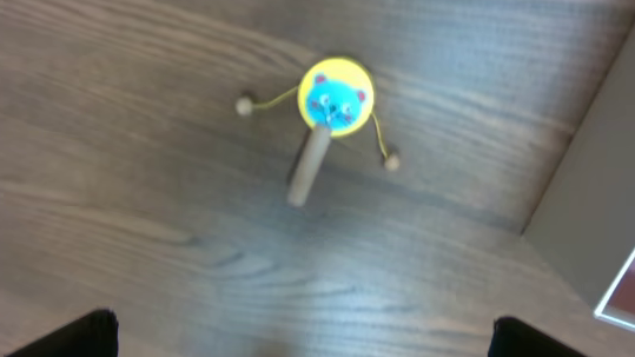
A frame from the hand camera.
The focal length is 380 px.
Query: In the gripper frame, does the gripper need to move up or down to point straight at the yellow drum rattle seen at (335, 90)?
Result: up
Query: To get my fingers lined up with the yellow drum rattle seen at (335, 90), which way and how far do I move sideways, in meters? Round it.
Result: 0.02 meters to the right
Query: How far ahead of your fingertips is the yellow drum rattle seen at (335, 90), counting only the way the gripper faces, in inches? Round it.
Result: 7 inches
